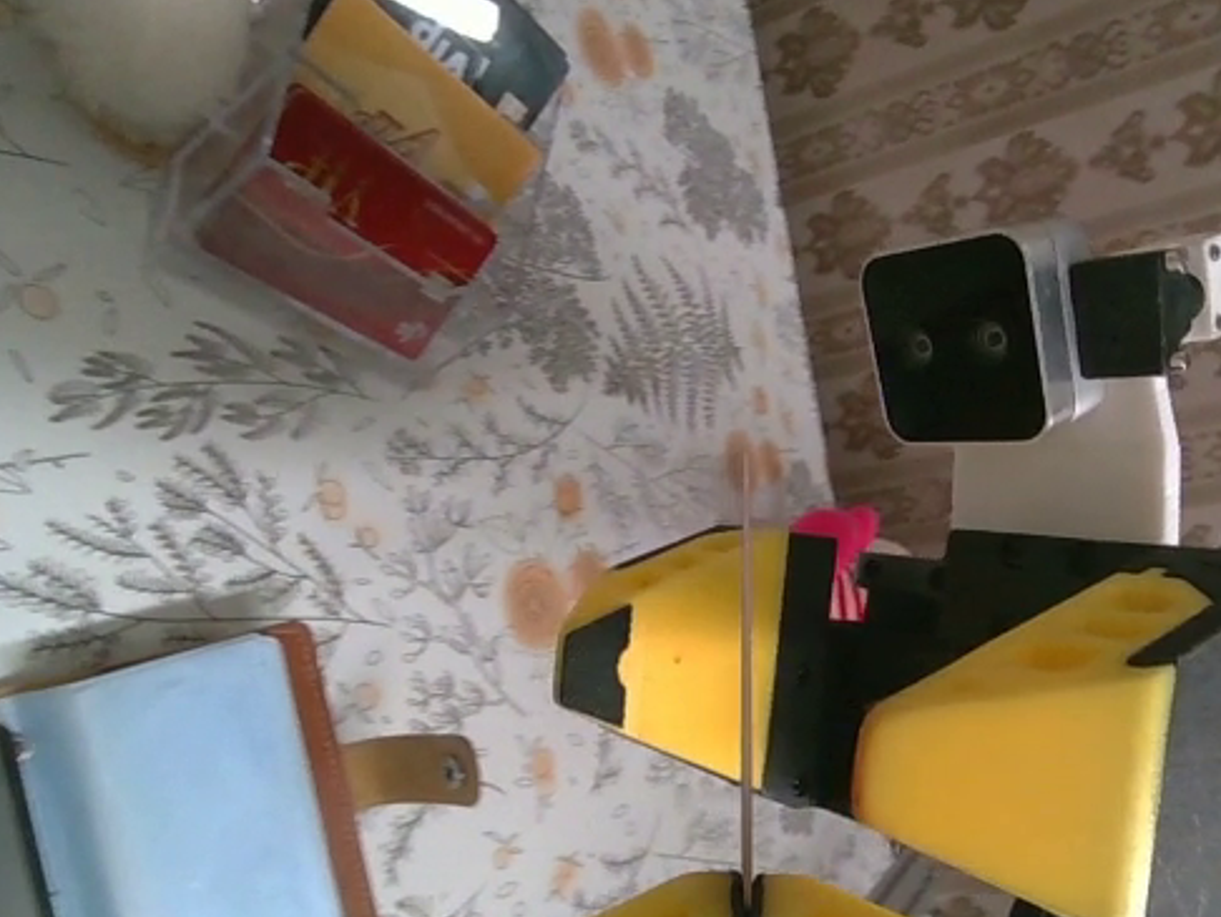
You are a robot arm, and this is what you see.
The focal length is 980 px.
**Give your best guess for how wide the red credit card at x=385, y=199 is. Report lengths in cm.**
Looks like 2.7 centimeters.

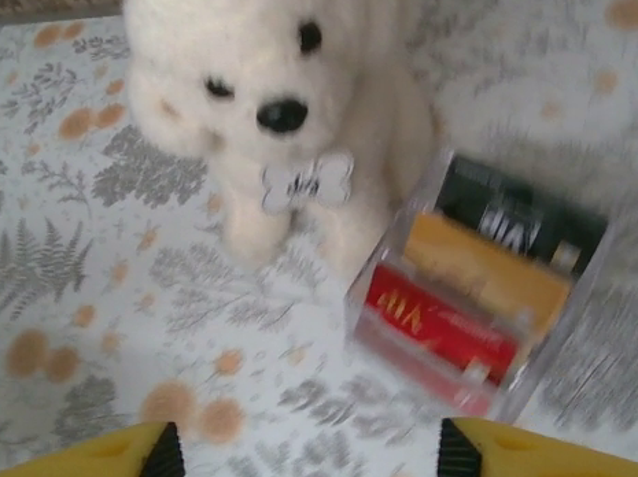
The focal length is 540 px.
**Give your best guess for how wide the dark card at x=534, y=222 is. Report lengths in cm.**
Looks like 3.5 centimeters.

